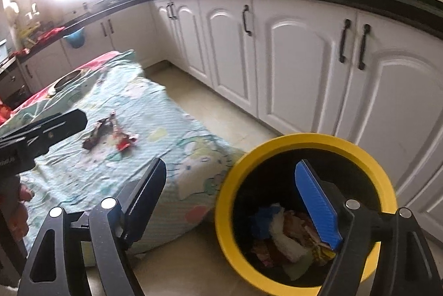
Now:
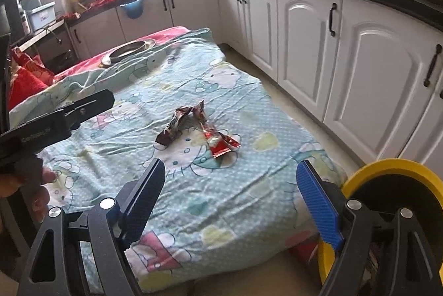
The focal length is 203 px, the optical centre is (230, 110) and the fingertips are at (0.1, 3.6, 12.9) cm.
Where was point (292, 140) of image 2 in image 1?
[179, 130]
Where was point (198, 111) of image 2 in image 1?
[113, 121]
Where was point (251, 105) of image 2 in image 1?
[151, 109]
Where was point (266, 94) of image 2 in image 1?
[164, 98]
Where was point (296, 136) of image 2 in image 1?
[183, 127]
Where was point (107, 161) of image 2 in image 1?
[52, 169]
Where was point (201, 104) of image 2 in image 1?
[112, 114]
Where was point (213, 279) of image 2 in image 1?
[133, 256]
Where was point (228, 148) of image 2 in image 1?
[128, 144]
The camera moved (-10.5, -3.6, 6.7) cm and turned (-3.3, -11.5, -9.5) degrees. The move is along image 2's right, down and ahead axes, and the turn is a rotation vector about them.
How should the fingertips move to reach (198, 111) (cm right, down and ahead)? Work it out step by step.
Match in image 1: (113, 121)
Lens distortion: too large to triangulate
Depth ≈ 30.3 cm
Right of the camera ≈ -4.8 cm
Down from the camera ≈ 0.3 cm
Offset = (right, down, depth) - fingertips = (-4.8, 0.3, 30.3) - (0.1, 3.6, 12.9) = (-4.9, -3.3, 17.4) cm
If I closed now, would that point be between the fingertips? no
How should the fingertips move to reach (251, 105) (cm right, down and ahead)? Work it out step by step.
Match in image 1: (151, 109)
Lens distortion: too large to triangulate
Depth ≈ 32.8 cm
Right of the camera = (x - centre x) · depth / focal length = (251 - 230) · 32.8 / 203 = 3.4 cm
Down from the camera = (y - centre y) · depth / focal length = (105 - 110) · 32.8 / 203 = -0.8 cm
Offset = (right, down, depth) - fingertips = (3.4, -0.8, 32.8) - (0.1, 3.6, 12.9) = (3.3, -4.4, 19.9) cm
If I closed now, would that point be between the fingertips? no
